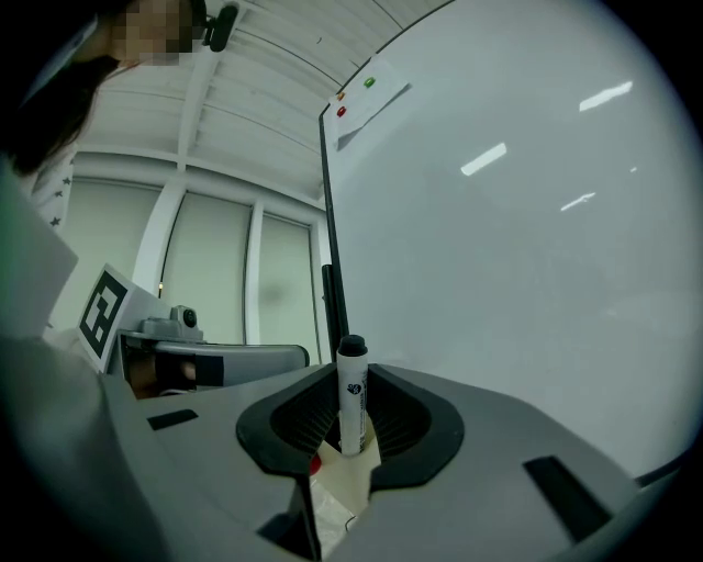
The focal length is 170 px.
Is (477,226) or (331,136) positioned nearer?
(477,226)

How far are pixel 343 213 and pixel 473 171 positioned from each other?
198 mm

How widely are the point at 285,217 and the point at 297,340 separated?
1.53 meters

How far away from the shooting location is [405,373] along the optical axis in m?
0.09

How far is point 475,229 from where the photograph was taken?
0.12 metres

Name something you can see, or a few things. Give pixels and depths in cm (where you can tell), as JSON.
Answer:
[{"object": "cream cardboard holder", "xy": [343, 474]}, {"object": "white marker", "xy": [353, 394], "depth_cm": 8.8}]

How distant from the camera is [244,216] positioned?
1.65 metres

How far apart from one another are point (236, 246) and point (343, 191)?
1747 mm

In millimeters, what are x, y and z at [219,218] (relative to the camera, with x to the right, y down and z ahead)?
(-1430, -654, 1442)

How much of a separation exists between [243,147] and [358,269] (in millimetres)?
2066

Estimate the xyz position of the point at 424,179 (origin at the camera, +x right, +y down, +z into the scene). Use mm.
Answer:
(81, -113, 161)

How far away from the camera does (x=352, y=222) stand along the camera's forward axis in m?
0.25

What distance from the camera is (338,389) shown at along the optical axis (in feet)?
0.30

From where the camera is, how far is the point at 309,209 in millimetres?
2108

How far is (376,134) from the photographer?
0.724ft

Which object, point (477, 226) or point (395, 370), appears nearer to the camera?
point (395, 370)

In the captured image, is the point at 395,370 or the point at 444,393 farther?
the point at 395,370

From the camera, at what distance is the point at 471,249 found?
0.13 meters
